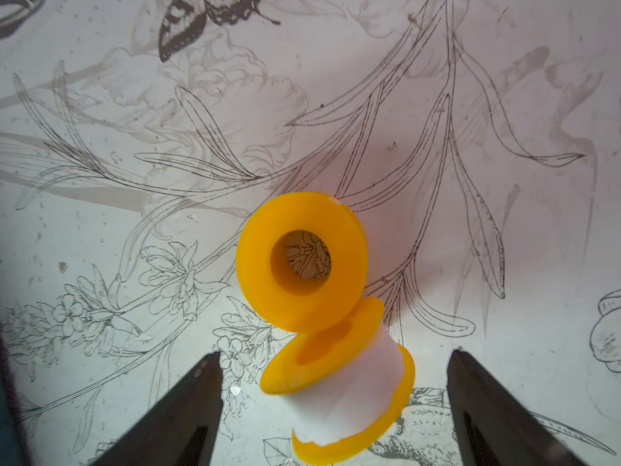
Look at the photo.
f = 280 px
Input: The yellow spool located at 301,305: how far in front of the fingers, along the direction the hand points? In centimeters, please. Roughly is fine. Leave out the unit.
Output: 3
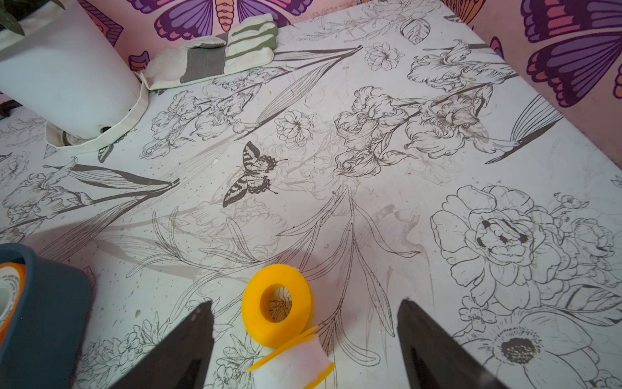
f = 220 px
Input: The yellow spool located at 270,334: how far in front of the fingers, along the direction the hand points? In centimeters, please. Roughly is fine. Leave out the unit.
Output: 4
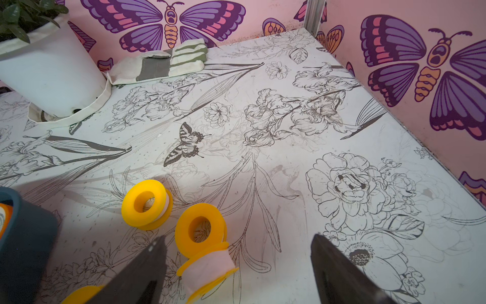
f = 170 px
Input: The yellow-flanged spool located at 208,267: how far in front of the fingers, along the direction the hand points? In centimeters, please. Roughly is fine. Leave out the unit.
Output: 3
